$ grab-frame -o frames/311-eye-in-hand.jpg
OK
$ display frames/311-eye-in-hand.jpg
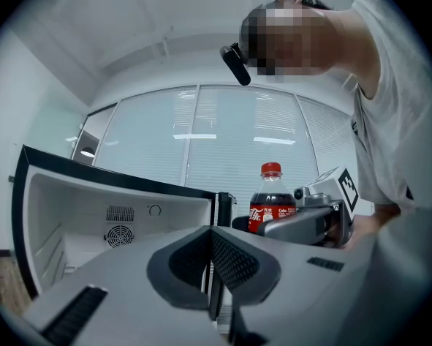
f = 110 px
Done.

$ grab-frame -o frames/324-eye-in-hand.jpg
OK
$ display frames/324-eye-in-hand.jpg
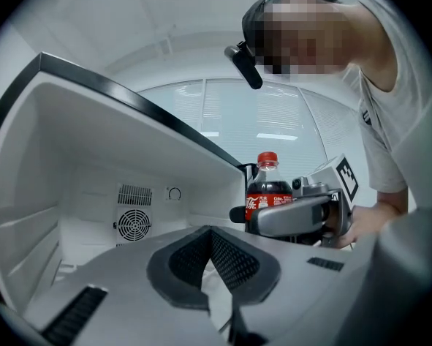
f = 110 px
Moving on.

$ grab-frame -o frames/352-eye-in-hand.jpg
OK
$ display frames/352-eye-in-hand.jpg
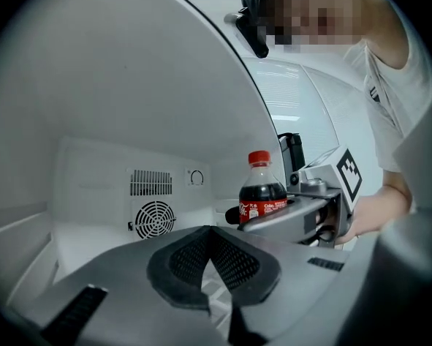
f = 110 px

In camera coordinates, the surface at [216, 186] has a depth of thirty-two centimetres.
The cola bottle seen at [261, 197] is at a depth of eleven centimetres.
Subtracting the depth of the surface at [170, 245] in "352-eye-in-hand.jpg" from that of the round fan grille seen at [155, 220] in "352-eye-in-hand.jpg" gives eleven centimetres.
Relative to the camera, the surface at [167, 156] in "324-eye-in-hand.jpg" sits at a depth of sixteen centimetres.
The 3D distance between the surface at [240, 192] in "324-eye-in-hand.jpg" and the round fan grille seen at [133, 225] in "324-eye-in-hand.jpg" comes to twenty-eight centimetres.
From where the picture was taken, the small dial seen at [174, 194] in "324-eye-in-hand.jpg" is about thirty-three centimetres away.
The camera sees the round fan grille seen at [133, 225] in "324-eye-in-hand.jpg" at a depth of twenty-one centimetres.
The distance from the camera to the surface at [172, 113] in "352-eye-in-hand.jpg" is eleven centimetres.
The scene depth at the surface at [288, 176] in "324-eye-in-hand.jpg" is sixty-nine centimetres.
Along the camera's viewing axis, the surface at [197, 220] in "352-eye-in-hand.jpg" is twenty-seven centimetres out.
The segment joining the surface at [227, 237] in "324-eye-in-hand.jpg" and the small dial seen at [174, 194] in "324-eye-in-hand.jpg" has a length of twenty-eight centimetres.
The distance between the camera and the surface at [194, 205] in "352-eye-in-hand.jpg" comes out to twenty-seven centimetres.
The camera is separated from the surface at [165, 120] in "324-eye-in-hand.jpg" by eleven centimetres.
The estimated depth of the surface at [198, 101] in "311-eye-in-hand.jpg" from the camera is ninety-five centimetres.
